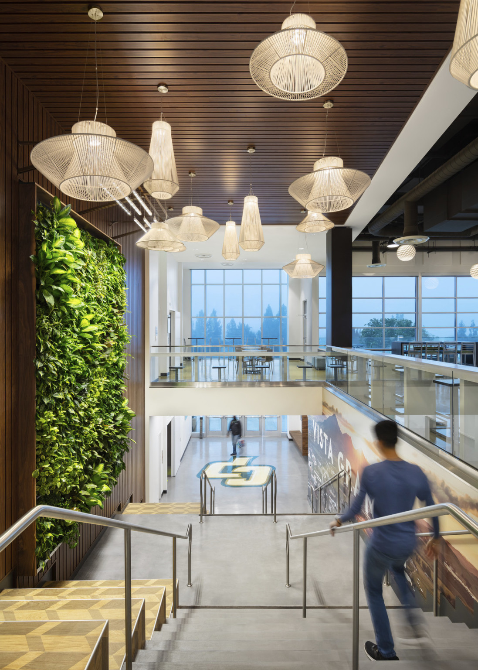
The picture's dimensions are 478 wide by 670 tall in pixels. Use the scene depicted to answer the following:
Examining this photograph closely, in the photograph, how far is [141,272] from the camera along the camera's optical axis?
9492mm

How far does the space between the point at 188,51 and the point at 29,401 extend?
11.4 ft

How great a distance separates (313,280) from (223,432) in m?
8.43

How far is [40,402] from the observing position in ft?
13.1

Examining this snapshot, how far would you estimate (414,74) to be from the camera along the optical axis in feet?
13.7

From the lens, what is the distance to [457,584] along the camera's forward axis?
3.49 metres

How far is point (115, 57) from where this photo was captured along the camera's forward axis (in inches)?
151

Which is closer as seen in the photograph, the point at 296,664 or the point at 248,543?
the point at 296,664

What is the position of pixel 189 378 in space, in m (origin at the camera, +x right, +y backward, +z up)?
(-1.20, -10.14, -1.06)

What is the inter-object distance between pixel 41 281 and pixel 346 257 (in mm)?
7026

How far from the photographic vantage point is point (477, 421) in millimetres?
3119

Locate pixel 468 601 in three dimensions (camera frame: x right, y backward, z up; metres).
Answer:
(1.82, -3.34, -2.12)

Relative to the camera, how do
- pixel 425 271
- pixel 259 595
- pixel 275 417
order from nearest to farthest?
1. pixel 259 595
2. pixel 425 271
3. pixel 275 417

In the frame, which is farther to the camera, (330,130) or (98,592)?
(330,130)

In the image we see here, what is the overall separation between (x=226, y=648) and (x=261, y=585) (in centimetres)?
295

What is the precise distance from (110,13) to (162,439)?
10482 millimetres

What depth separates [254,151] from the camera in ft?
19.3

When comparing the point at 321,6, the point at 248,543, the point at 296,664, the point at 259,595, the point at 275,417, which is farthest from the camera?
the point at 275,417

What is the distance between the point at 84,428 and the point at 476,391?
13.0 feet

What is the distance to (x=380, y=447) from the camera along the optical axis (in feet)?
9.85

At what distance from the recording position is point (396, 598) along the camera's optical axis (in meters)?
4.79

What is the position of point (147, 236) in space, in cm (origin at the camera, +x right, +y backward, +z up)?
(-102, -464, 109)

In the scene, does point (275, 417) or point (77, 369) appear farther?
point (275, 417)
